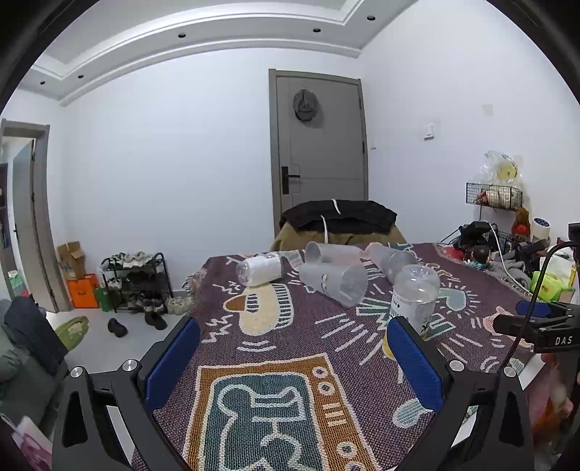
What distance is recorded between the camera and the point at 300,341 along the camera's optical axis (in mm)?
334

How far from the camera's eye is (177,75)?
1333 millimetres

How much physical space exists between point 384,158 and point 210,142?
1.44 metres

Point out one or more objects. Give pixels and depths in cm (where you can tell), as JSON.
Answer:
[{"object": "wire rack", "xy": [495, 196]}, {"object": "black jacket", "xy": [339, 217], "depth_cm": 92.7}, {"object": "shoe rack", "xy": [136, 281], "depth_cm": 159.3}, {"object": "white-labelled bottle", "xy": [259, 270], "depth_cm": 52.4}]

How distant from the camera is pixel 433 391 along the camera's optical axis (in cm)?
5.8

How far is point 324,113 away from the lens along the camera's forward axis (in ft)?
5.61

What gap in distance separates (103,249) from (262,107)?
2.01m

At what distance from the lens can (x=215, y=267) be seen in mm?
594

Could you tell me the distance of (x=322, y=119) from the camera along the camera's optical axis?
5.656 feet

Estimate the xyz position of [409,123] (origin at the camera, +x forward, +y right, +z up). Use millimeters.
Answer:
(1213, 816, 895)

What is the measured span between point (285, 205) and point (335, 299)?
1.55 m

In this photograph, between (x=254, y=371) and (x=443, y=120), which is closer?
(x=254, y=371)

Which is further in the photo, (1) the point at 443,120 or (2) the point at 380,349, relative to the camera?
(1) the point at 443,120

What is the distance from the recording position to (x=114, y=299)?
1.60m

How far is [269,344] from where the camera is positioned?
12.91 inches

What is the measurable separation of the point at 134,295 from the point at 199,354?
1.89 m

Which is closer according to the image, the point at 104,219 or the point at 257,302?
the point at 257,302

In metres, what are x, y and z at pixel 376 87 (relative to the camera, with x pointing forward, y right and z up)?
(1.454, 0.734, 1.424)
